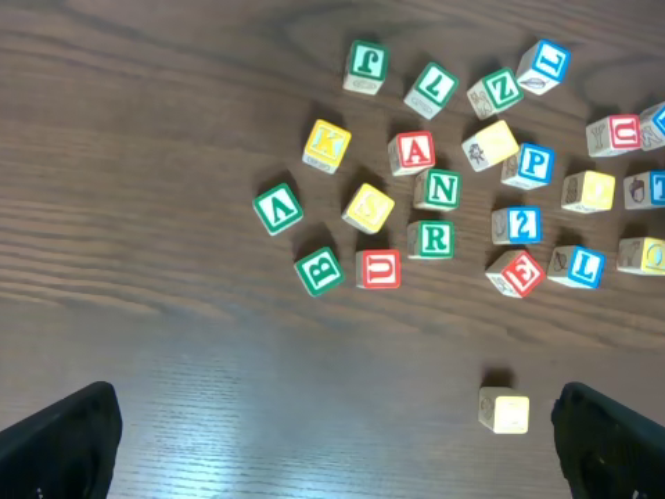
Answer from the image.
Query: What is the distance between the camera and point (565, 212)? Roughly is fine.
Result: 418 millimeters
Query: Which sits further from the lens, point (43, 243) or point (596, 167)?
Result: point (596, 167)
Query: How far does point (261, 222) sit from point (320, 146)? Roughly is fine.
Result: 81 millimeters
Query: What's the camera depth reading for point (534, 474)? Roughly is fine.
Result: 403 millimeters
